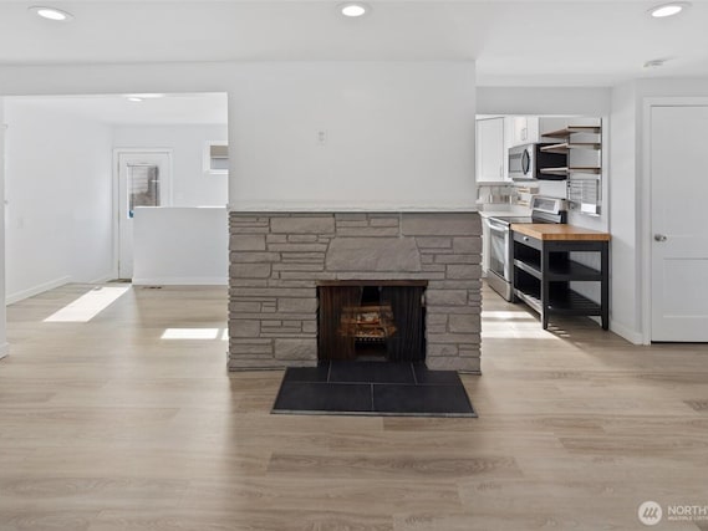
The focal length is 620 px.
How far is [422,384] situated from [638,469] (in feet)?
4.57

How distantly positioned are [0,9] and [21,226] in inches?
172

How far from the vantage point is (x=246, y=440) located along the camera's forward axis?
2889mm

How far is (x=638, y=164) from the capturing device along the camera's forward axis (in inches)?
183

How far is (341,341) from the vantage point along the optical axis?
14.1 feet

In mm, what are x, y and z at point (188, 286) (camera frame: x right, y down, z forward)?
(-1998, 255, 7537)

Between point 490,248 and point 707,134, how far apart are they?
3.18m

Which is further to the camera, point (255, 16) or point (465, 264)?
point (465, 264)

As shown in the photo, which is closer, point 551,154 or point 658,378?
point 658,378

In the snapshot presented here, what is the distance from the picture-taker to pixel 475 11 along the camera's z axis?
2941 mm

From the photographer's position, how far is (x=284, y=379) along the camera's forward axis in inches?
150

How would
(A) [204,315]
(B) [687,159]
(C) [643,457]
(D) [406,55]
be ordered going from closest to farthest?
1. (C) [643,457]
2. (D) [406,55]
3. (B) [687,159]
4. (A) [204,315]

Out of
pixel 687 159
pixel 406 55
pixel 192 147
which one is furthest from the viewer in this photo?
pixel 192 147

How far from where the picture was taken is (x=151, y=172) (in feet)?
29.4

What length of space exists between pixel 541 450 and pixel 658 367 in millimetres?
1805

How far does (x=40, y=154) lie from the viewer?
703 cm

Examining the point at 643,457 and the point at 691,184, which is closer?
the point at 643,457

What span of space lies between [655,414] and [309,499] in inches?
76.7

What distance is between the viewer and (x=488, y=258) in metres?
7.86

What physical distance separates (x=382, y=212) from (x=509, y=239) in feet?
9.26

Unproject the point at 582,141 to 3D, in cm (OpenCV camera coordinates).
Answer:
(208, -113, 567)

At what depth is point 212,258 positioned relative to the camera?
7.67 m

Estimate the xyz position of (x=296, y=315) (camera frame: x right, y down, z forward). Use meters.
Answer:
(-0.37, 0.32, 4.07)
